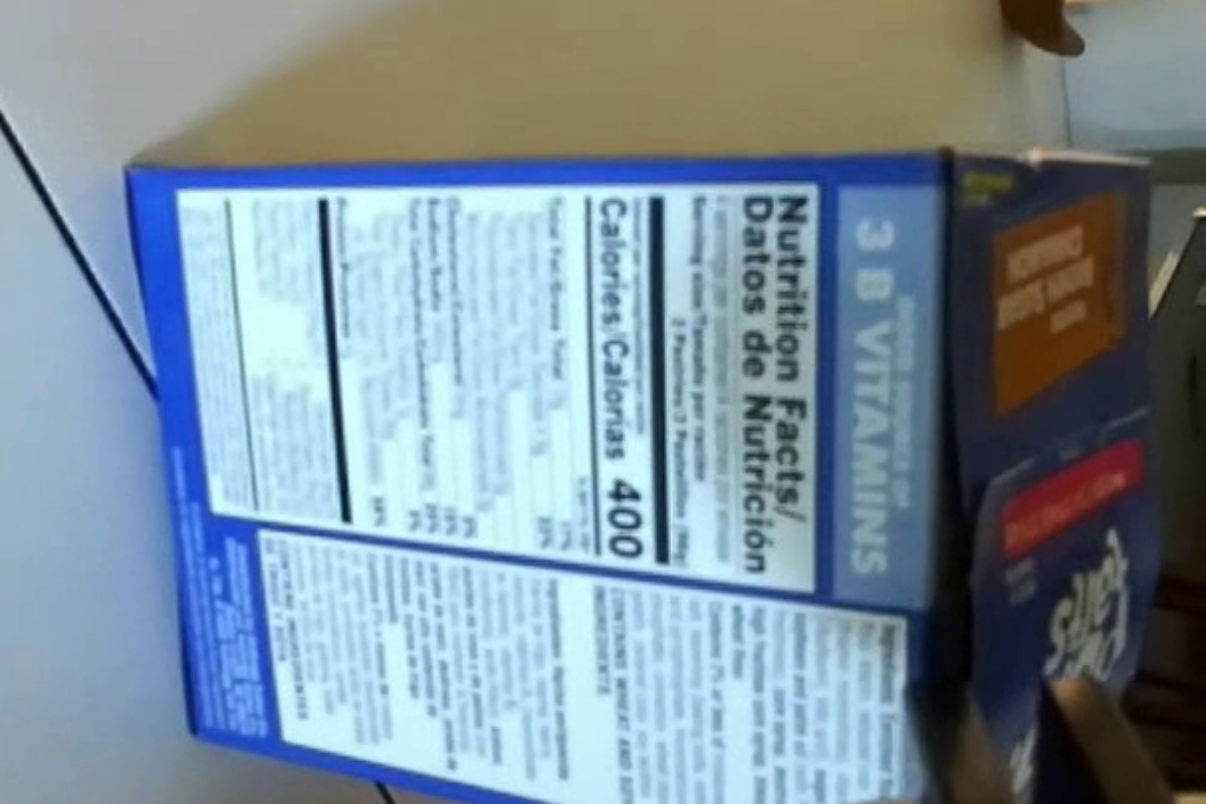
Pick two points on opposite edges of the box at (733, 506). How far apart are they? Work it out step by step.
Actual span ≈ 15.5 cm
Endpoints: (172, 515), (1152, 500)
Span in pixels = sqrt((1152 - 172)^2 + (515 - 500)^2) = 980 px
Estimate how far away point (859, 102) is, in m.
0.441
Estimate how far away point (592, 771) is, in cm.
20.6
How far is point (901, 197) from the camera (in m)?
0.160
